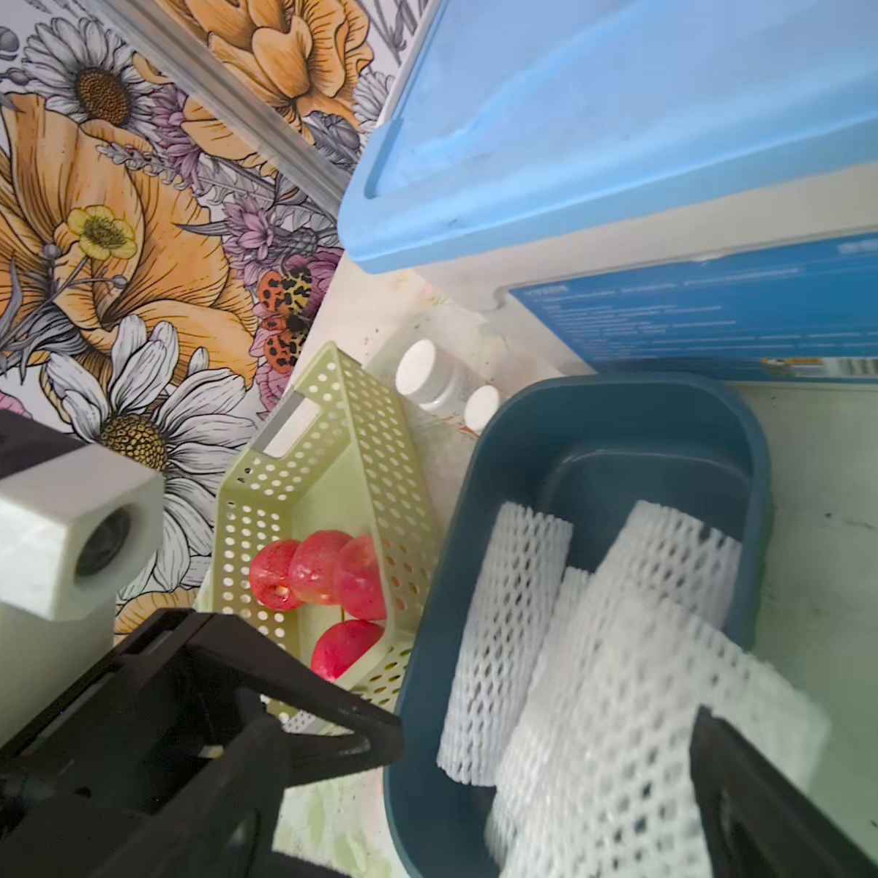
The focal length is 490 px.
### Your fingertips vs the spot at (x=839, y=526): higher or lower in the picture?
Lower.

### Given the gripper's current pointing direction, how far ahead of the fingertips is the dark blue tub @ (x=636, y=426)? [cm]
20.5 cm.

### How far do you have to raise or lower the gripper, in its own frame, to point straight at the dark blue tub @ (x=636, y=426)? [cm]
Down: 2.6 cm.

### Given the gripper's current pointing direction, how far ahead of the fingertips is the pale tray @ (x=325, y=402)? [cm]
39.4 cm.

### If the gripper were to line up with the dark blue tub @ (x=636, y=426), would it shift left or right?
Right.

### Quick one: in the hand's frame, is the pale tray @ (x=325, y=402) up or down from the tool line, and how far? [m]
Down: 0.082 m.

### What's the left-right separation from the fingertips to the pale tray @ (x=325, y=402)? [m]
Left: 0.166 m.

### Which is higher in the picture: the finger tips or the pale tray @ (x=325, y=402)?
The pale tray @ (x=325, y=402).

